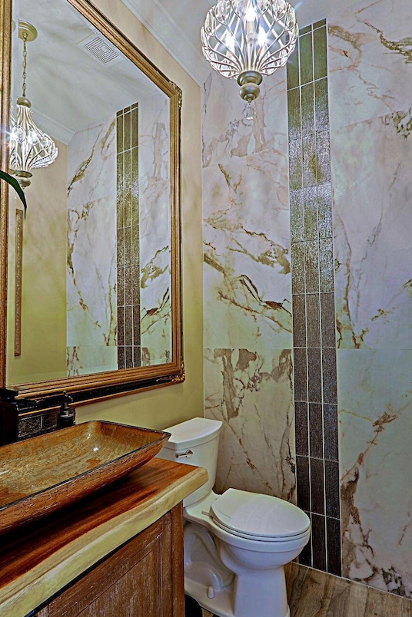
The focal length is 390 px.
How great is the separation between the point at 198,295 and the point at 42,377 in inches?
45.7

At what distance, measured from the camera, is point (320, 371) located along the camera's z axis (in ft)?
6.70

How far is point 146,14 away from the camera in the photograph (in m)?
1.98

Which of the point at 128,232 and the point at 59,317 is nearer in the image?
the point at 59,317

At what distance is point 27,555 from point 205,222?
199 cm

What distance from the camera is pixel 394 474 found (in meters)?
1.83

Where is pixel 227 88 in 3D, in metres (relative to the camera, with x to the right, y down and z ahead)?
(0.13, -1.33, 2.41)

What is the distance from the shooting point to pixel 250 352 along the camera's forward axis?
2265mm

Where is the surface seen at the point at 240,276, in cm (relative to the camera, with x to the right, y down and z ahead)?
(21, -19, 231)

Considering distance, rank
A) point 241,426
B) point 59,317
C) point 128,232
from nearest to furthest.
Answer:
1. point 59,317
2. point 128,232
3. point 241,426

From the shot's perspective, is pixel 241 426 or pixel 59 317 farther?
pixel 241 426

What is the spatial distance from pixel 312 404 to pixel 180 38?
2.11 meters

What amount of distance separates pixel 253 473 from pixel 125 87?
83.3 inches

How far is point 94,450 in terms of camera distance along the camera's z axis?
1.32 metres

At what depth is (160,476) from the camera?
1183 mm

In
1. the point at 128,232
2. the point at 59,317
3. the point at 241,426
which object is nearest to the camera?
the point at 59,317

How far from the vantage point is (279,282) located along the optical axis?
7.17ft

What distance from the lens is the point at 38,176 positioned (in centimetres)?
149

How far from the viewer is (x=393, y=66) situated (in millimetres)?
1924

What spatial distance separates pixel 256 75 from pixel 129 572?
5.96ft

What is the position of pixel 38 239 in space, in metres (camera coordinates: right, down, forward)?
(-0.62, -0.26, 1.47)

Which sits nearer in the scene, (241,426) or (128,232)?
(128,232)

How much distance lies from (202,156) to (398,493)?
214 centimetres
